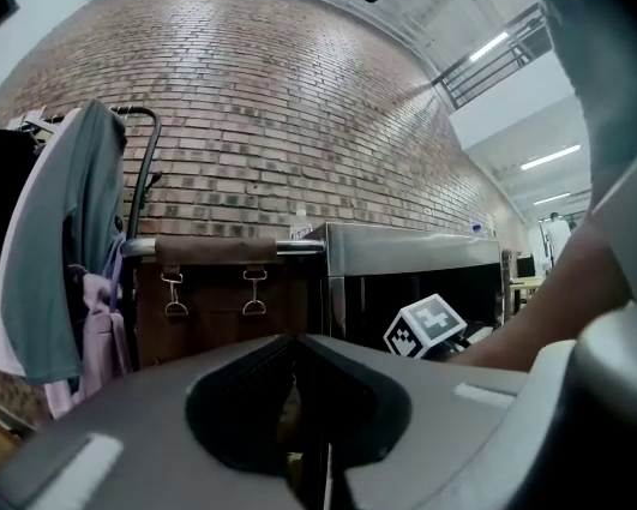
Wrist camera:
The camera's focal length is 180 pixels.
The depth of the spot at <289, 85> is 82 centimeters.
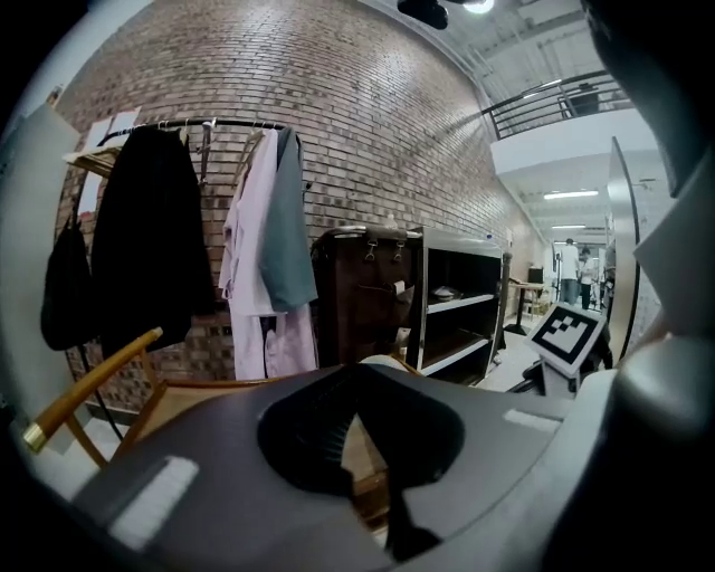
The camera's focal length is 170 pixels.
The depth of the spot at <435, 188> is 127 centimeters.
